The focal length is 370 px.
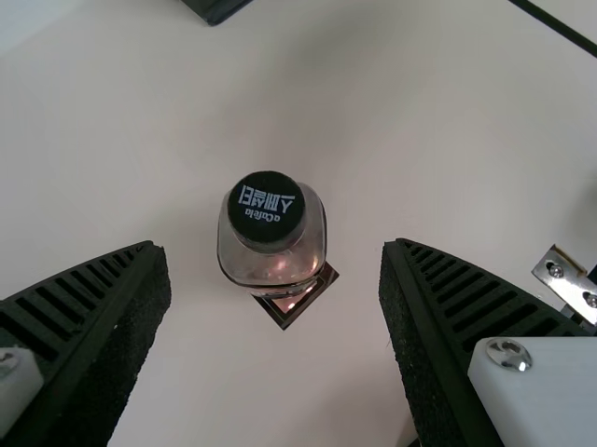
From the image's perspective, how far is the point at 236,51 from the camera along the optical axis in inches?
15.95

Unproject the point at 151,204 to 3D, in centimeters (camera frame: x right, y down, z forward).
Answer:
(-14.2, -1.3, 35.2)

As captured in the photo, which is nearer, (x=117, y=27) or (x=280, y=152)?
(x=280, y=152)

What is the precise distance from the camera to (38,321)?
0.080 m

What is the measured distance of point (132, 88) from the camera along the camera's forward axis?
38.9cm

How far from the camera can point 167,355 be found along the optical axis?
0.312m

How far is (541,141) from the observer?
1.246 ft

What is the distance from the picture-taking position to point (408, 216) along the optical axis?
0.353 meters

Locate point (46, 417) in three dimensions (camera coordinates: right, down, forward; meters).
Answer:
(-0.043, 0.034, 0.061)

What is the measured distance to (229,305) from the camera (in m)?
0.326

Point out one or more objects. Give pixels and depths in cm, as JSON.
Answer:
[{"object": "dark-framed square", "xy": [300, 303], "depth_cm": 32.7}]

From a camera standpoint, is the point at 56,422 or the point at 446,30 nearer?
the point at 56,422

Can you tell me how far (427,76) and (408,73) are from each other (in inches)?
0.86

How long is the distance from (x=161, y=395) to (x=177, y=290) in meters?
0.088

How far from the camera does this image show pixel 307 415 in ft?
0.988

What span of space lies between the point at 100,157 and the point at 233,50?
18.4 centimetres

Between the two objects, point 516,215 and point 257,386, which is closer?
point 257,386

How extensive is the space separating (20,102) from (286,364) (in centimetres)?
38.3
